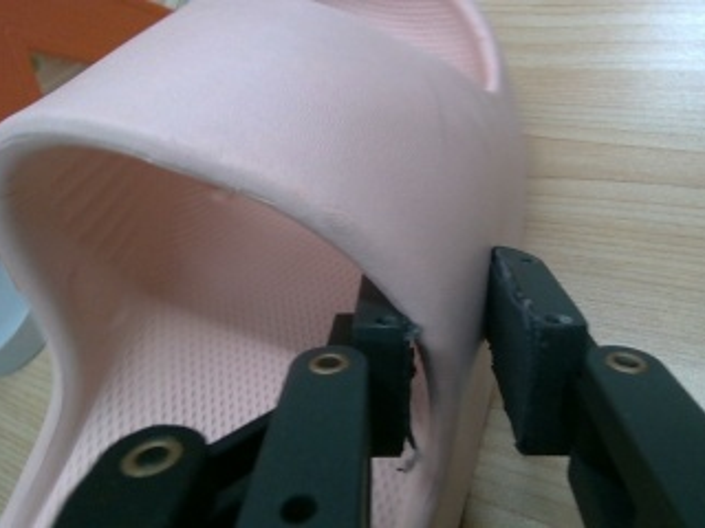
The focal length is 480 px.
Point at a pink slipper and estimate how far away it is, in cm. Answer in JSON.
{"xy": [276, 157], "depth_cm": 7.7}
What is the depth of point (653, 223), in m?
0.140
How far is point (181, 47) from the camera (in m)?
0.089
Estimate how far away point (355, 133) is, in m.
0.087
